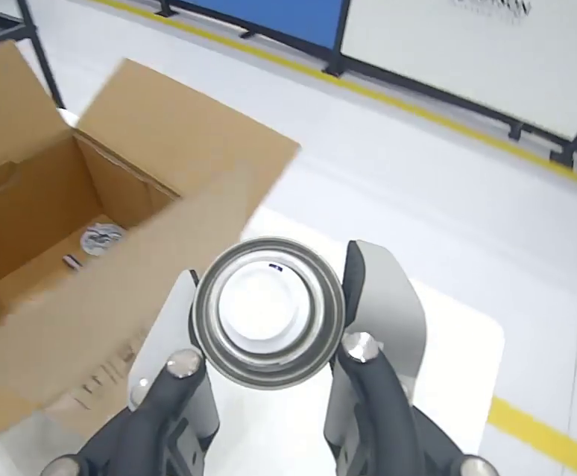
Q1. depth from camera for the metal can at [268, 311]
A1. 0.09 m

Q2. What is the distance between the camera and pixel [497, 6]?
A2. 1.85 m

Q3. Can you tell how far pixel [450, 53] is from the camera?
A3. 2.10 m

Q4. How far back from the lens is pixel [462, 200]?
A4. 1.73 m

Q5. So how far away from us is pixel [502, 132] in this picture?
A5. 2.21 m

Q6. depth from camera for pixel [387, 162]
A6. 1.86 m

